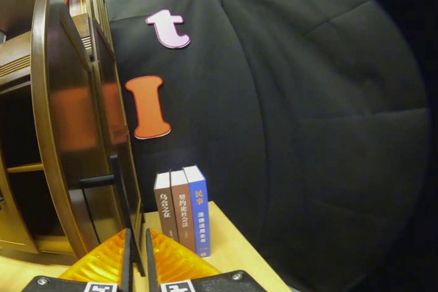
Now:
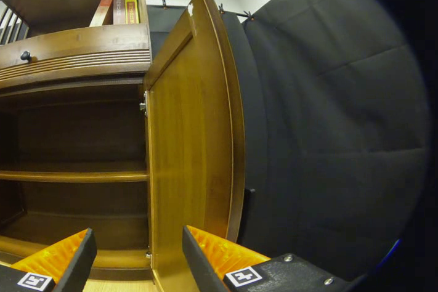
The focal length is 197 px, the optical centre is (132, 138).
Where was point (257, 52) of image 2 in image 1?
[237, 23]
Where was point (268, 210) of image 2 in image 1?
[273, 188]
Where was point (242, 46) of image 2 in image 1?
[219, 19]
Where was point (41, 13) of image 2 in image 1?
[14, 21]
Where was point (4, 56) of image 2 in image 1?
out of view
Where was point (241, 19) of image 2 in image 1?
out of view
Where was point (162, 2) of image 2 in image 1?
out of view
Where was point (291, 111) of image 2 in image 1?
[281, 79]
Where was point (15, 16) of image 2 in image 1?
out of view
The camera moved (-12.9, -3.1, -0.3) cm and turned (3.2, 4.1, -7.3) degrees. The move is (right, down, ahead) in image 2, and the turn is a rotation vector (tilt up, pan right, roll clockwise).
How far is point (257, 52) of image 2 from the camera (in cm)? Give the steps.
Match in image 1: (237, 23)
Lens distortion: too large to triangulate
Depth by eye ≈ 88.8 cm
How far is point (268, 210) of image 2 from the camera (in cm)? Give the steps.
Match in image 1: (273, 188)
Lens distortion: too large to triangulate
Depth by eye ≈ 80.6 cm
